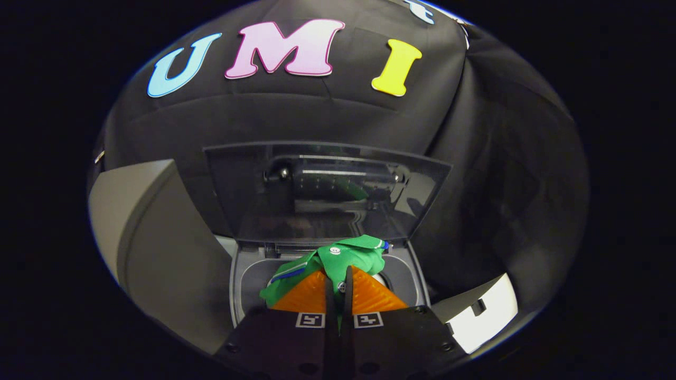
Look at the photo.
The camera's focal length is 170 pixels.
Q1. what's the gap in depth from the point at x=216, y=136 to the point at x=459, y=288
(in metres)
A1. 0.182 metres

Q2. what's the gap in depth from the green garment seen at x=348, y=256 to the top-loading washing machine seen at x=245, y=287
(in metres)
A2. 0.083 metres

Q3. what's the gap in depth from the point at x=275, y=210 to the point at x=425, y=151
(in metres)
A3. 0.522 metres

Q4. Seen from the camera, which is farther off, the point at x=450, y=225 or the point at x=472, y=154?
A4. the point at x=450, y=225

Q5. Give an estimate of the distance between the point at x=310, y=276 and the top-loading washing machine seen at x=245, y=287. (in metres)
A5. 0.214 metres

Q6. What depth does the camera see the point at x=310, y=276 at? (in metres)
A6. 0.119 metres

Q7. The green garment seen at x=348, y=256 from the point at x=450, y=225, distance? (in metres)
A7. 0.790 metres

